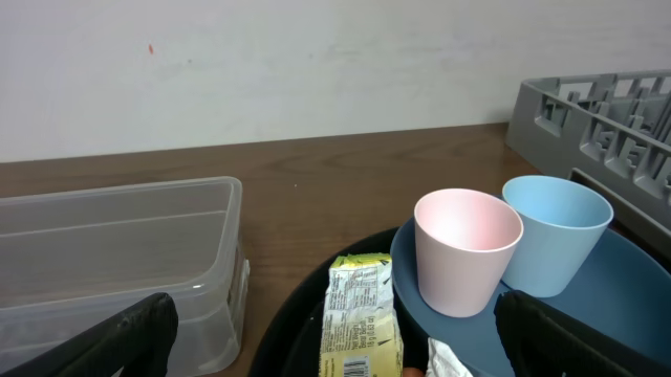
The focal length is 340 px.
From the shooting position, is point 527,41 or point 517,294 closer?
point 517,294

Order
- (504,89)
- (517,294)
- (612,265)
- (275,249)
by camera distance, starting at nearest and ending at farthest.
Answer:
(517,294), (612,265), (275,249), (504,89)

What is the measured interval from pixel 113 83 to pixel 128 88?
0.070ft

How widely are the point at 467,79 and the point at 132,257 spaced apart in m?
0.558

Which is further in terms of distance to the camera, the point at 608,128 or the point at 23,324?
the point at 608,128

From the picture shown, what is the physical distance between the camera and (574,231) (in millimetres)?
232

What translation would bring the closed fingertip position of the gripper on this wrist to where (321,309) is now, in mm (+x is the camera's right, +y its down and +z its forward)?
(-13, 69, 195)

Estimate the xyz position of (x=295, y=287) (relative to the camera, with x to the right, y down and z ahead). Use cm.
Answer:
(-4.0, 9.2, 31.8)

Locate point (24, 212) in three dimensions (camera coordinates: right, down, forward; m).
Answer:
(-0.263, 0.019, 0.283)

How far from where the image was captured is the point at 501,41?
56.2 cm

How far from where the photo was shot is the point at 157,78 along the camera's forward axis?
0.532 metres

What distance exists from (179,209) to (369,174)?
0.884 ft

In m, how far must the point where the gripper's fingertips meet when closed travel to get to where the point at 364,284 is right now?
0.167

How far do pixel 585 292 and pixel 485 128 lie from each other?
0.397m

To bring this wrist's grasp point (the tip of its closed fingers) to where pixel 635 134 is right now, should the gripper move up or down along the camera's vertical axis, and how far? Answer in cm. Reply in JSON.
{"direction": "up", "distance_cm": 8.9}

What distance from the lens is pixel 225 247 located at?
0.225 m

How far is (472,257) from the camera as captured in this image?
0.222 metres

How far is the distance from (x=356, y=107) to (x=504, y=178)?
0.265 meters

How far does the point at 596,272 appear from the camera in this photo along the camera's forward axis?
285 millimetres

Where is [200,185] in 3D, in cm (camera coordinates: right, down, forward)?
(-11.9, -0.3, 29.4)

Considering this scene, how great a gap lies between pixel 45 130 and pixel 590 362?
731 mm

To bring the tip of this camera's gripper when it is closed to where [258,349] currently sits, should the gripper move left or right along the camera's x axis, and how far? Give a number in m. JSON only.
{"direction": "left", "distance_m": 0.056}

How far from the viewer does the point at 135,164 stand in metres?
0.550

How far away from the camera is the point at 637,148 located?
0.348 meters

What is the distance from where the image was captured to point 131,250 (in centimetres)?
32.1

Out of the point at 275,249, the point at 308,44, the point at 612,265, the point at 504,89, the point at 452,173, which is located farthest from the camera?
the point at 504,89

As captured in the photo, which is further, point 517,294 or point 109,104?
point 109,104
